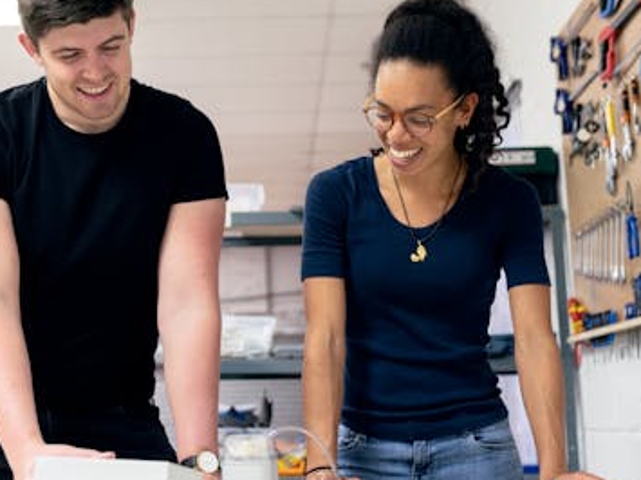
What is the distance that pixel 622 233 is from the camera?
82.1 inches

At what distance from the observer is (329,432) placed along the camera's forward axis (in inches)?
53.6

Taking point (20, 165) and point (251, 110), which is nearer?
point (20, 165)

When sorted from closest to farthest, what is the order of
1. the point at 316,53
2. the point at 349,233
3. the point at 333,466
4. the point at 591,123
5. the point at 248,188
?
the point at 333,466, the point at 349,233, the point at 591,123, the point at 248,188, the point at 316,53

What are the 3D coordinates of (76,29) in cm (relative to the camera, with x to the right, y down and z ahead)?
(-30, -26, 122)

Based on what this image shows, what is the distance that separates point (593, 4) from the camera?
219 centimetres

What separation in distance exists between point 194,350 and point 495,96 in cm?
58

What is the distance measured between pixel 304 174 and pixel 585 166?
15.5ft

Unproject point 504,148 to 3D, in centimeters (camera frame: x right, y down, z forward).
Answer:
(45, -22, 255)

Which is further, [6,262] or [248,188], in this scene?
[248,188]

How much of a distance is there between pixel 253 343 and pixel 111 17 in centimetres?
164

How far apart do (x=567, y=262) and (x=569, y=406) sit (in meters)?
0.36

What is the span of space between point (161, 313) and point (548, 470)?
54 cm

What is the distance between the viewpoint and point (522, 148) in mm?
2585

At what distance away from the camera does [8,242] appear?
1269mm

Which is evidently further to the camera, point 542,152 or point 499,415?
point 542,152

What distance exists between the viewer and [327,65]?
4864mm

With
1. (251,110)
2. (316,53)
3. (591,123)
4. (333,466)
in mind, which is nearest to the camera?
(333,466)

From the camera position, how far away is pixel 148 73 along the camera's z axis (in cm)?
491

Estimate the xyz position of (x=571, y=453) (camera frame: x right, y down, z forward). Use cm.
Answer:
(59, 50, 250)

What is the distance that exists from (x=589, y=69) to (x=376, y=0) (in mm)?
1946

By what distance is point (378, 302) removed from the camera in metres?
1.45

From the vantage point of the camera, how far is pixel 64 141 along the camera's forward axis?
135 cm
